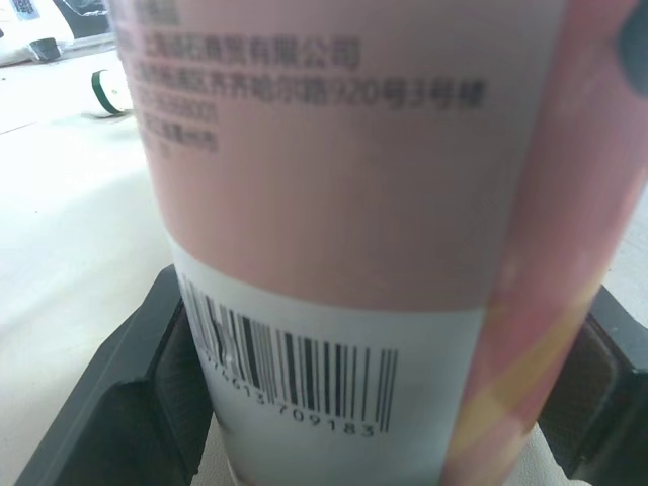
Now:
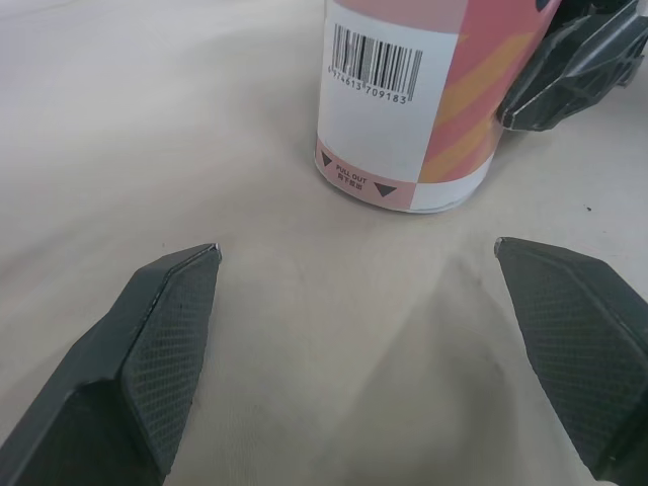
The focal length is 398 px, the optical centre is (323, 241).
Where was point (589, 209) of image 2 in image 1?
out of view
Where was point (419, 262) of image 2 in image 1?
out of view
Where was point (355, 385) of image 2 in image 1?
out of view
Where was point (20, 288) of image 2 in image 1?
out of view
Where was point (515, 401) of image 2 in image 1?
out of view
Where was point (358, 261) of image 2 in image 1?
out of view
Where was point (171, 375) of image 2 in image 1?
on the gripper
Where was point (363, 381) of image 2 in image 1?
out of view
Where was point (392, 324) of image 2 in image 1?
out of view
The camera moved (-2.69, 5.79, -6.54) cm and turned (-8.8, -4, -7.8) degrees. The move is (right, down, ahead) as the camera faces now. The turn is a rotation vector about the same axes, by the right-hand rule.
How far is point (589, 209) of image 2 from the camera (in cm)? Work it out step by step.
In image 1: out of view, so can't triangulate
Depth ≈ 13.5 cm
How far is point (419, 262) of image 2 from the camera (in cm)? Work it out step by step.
In image 1: out of view, so can't triangulate
Depth ≈ 11.5 cm
